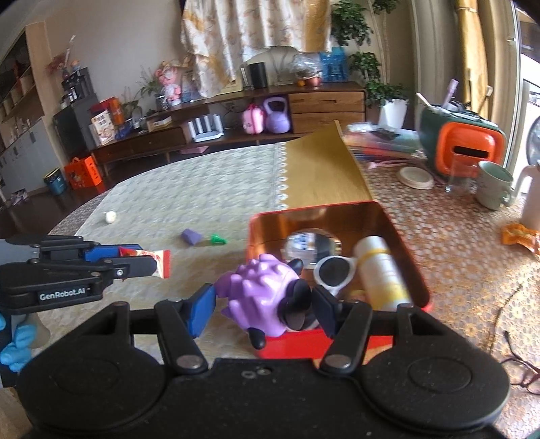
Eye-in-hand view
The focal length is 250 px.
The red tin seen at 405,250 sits 25 centimetres from the camera.
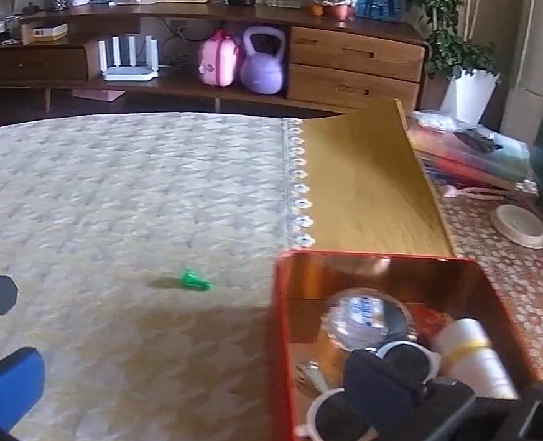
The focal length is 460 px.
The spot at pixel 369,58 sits 162 centimetres from the camera.
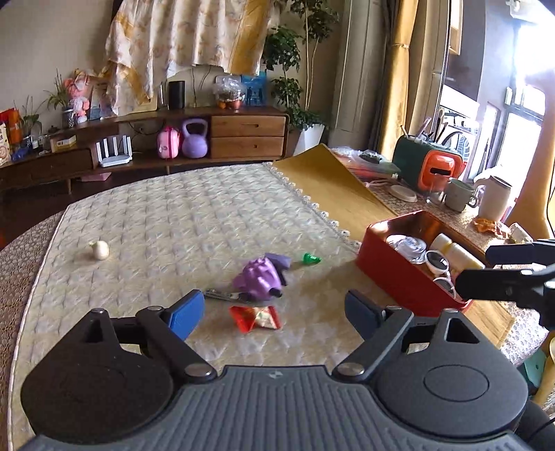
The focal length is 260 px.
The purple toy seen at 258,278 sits 28 centimetres from the camera.
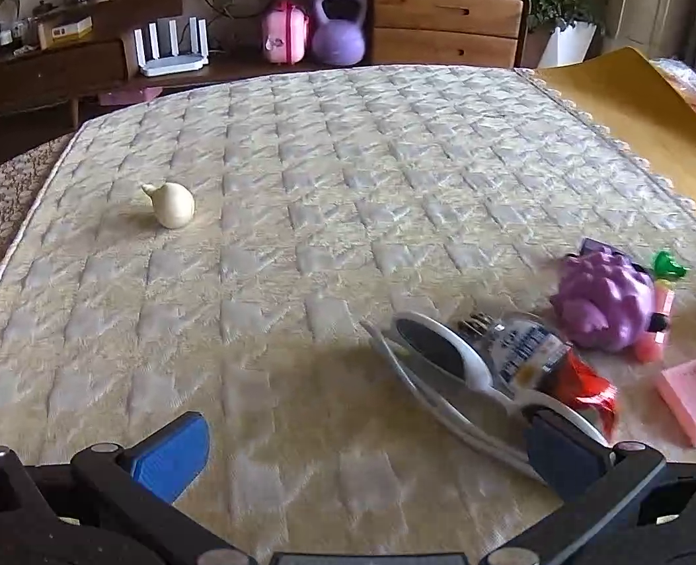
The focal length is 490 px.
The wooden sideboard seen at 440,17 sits 143 centimetres from the camera.
